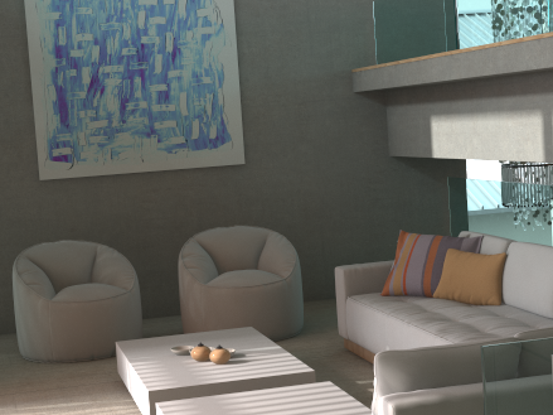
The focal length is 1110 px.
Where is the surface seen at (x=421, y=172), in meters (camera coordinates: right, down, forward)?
(1.27, -0.31, 9.87)

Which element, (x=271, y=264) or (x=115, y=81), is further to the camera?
(x=115, y=81)

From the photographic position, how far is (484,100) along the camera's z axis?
788 centimetres

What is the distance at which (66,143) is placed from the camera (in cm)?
903

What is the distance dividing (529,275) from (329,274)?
344 centimetres

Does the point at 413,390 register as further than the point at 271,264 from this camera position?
No

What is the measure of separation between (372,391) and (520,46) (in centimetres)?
222

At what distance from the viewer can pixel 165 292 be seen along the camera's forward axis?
935cm

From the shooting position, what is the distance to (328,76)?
960 centimetres

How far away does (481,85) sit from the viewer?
25.9 ft

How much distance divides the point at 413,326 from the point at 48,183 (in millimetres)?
3940

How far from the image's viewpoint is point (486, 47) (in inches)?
280

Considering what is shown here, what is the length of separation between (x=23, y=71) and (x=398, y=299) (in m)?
3.75

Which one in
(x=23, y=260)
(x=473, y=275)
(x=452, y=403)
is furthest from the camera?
(x=23, y=260)

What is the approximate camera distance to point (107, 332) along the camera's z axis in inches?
306

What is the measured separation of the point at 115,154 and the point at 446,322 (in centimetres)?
387

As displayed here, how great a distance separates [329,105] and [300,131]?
0.35m

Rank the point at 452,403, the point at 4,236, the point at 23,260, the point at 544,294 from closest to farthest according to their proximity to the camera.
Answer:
the point at 452,403
the point at 544,294
the point at 23,260
the point at 4,236

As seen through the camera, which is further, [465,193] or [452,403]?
[465,193]

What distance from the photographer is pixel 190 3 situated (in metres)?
9.23

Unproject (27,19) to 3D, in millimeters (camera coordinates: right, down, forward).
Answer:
(-2006, -1509, 8894)

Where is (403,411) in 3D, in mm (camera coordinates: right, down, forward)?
(373, 599, 3279)

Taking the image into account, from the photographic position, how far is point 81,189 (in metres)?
9.12
